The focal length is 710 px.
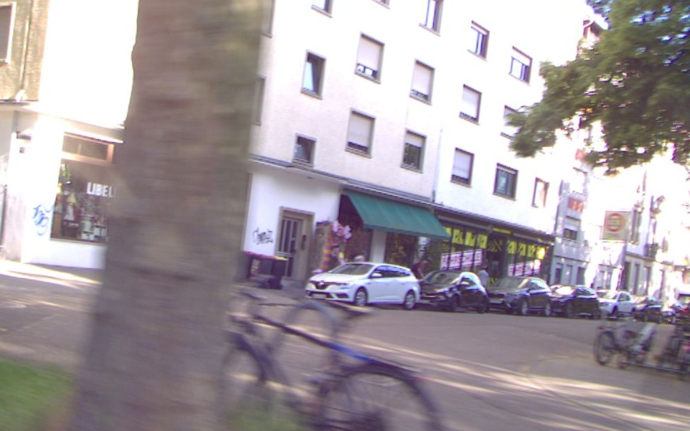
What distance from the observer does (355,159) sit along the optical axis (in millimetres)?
27990

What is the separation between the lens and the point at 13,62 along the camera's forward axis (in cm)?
1841

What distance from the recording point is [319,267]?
25721 mm

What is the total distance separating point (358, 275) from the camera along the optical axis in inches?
866

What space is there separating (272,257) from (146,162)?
21263 mm

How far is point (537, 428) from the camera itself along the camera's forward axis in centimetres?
769

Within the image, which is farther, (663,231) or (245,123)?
(663,231)

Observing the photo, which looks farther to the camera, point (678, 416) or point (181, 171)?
point (678, 416)

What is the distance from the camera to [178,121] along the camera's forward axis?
290 cm

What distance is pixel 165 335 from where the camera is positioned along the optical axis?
2873 mm

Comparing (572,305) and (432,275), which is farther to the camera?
(572,305)

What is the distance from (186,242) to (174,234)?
0.22 ft

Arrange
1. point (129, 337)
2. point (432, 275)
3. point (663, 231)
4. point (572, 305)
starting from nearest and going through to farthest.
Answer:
1. point (129, 337)
2. point (432, 275)
3. point (572, 305)
4. point (663, 231)

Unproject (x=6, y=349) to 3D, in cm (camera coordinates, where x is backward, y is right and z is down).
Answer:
(-691, -351, 133)

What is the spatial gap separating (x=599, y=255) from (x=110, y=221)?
47.6 m

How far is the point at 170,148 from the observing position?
9.50 feet

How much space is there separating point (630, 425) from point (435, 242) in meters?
23.9

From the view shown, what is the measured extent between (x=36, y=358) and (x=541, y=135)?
618 inches

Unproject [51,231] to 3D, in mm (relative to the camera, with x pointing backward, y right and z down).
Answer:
(-18197, -7916, 377)

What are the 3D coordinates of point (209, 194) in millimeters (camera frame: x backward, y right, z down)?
(-3018, -588, -87)

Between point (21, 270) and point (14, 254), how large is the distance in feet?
4.35

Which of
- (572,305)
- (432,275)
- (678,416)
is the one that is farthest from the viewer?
(572,305)

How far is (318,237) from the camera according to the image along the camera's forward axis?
25932mm
